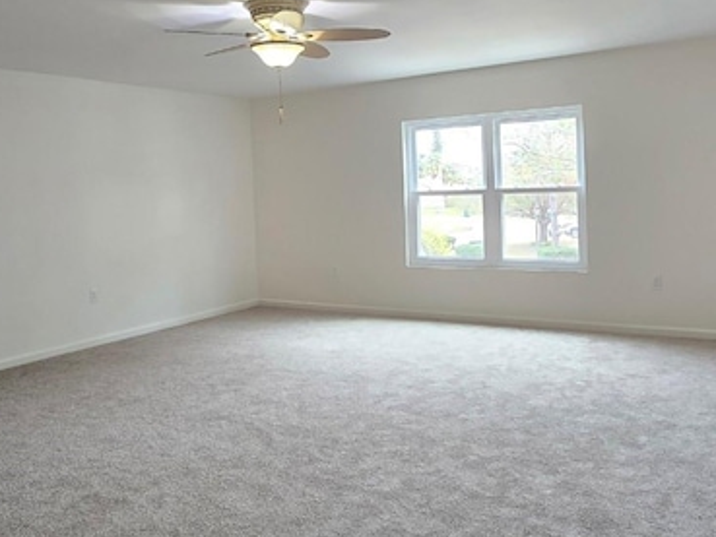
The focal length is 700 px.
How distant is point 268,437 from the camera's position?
3.63 meters

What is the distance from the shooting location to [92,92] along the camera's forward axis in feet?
19.0

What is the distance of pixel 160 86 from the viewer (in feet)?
20.6

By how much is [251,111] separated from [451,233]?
2.61 m

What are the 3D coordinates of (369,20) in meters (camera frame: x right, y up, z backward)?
(0.07, 1.52, -4.15)

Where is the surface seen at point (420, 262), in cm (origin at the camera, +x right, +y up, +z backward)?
(59, 7, -675)

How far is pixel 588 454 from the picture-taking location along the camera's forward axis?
327 cm

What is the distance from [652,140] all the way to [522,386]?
94.5 inches

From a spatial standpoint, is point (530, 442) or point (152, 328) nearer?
point (530, 442)

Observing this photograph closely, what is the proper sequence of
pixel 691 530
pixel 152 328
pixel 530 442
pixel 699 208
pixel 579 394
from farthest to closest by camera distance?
pixel 152 328 > pixel 699 208 > pixel 579 394 > pixel 530 442 > pixel 691 530

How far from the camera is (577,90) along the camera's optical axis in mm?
5689

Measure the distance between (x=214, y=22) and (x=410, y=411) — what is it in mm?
2510

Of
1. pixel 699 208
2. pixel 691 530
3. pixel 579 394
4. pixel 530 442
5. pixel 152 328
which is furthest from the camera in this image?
pixel 152 328

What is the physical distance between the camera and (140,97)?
6226mm

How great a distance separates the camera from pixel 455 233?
6.60 meters

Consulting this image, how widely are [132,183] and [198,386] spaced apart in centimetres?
248

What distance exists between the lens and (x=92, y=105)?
5811 mm

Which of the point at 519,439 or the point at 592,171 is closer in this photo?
the point at 519,439

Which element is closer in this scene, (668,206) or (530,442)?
(530,442)

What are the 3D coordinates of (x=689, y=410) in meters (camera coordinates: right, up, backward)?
(1.75, -0.74, -3.82)

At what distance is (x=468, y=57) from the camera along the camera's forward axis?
5.52 metres

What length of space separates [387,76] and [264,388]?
10.5 feet

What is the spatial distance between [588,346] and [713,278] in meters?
1.07
